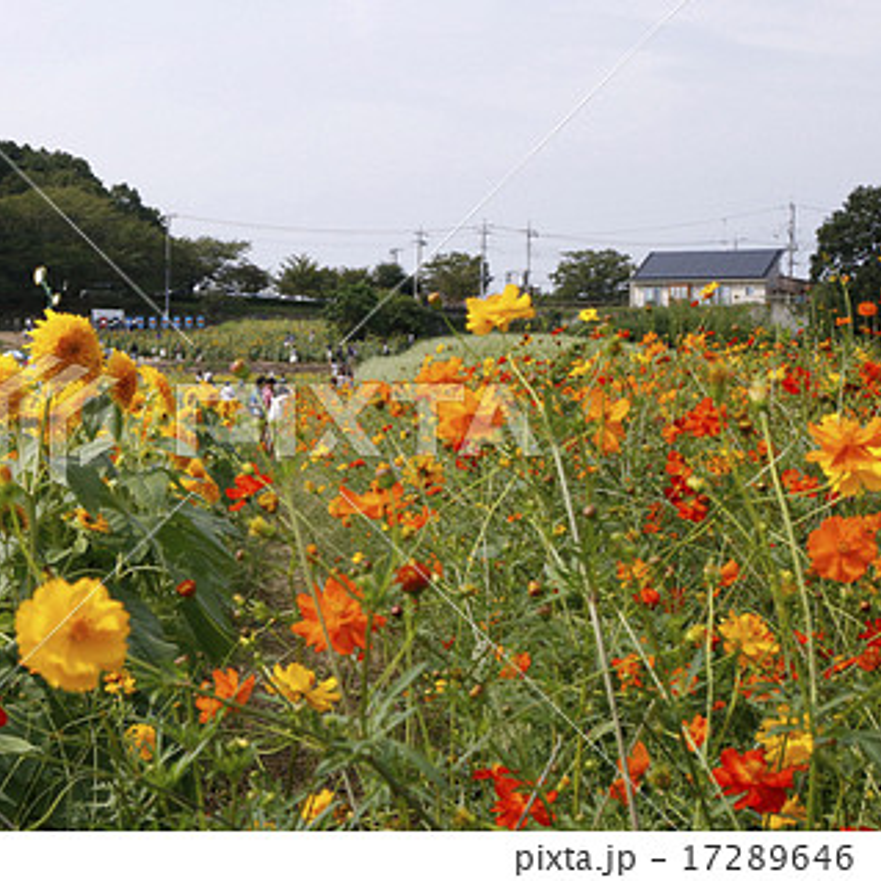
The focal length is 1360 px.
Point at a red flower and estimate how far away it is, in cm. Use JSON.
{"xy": [755, 780], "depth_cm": 110.6}
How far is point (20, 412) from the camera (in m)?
1.292
